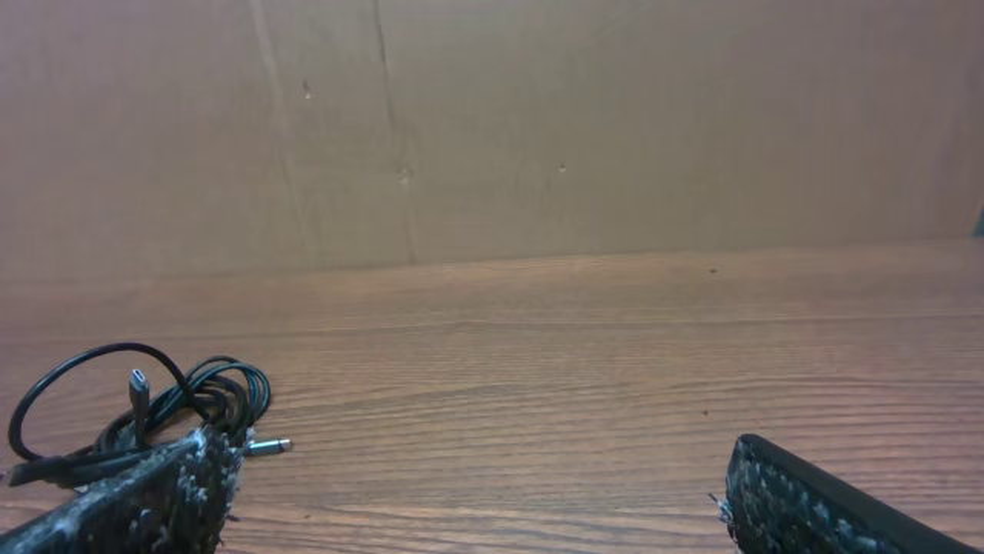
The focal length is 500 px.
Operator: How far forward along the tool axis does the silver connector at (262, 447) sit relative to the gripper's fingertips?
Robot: 20.7 cm
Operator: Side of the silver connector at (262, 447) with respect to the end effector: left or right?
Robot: Left
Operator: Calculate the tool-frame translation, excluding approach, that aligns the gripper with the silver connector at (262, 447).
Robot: 16.8 cm left, then 19.6 cm down
